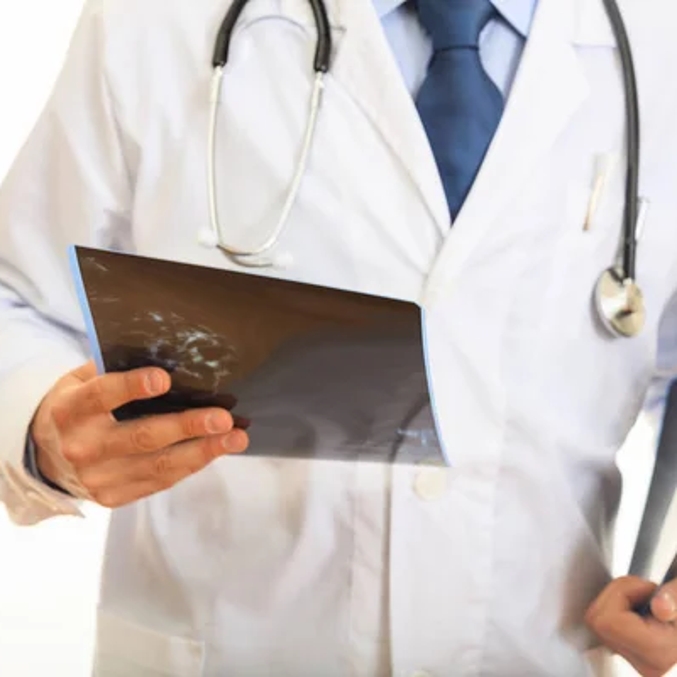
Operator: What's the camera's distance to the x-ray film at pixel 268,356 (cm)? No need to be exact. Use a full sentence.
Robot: The camera depth at the x-ray film at pixel 268,356 is 91 centimetres.
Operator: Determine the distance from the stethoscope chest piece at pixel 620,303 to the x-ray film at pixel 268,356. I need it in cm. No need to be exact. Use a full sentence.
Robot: In the real scene, the stethoscope chest piece at pixel 620,303 and the x-ray film at pixel 268,356 are separated by 37 centimetres, point to point.
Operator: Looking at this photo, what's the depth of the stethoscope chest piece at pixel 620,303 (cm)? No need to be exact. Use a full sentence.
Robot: The camera depth at the stethoscope chest piece at pixel 620,303 is 118 centimetres.
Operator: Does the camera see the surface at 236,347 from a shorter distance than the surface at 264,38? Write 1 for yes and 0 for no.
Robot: 1
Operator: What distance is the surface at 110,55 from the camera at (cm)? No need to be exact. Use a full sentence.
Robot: The distance between the lens and the surface at 110,55 is 120 centimetres.
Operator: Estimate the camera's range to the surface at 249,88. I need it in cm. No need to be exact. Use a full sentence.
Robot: The camera sees the surface at 249,88 at a depth of 118 centimetres.
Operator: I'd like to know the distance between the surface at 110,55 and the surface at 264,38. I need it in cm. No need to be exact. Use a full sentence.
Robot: A straight line from the surface at 110,55 to the surface at 264,38 would be 12 centimetres long.
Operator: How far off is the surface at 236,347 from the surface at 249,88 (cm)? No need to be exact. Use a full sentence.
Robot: The real-world distance between the surface at 249,88 and the surface at 236,347 is approximately 34 centimetres.
